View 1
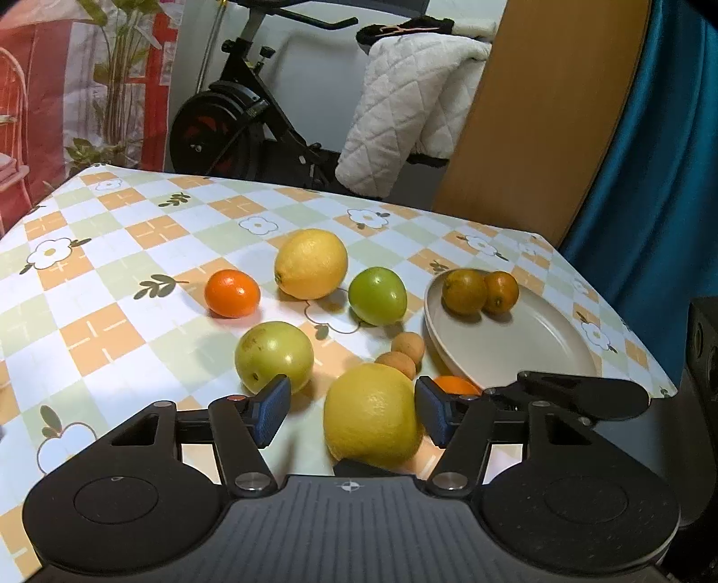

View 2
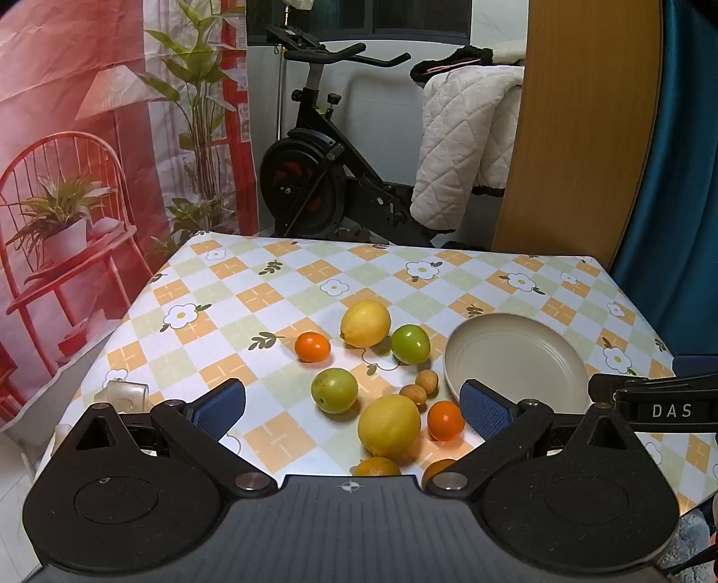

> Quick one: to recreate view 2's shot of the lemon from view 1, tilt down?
no
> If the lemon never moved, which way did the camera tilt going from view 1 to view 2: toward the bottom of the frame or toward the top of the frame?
toward the top of the frame
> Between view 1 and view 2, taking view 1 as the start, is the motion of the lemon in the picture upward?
no
